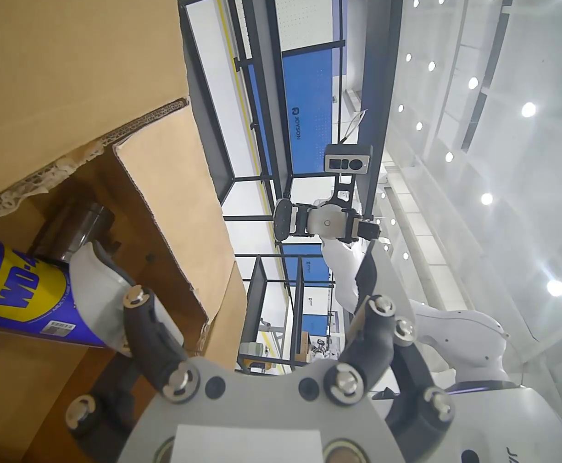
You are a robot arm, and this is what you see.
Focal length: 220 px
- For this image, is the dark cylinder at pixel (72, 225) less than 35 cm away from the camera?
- yes
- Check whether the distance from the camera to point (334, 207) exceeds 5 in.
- yes
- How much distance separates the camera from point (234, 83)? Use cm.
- About 246.6 cm.
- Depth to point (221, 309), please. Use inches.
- Approximately 11.4 in.
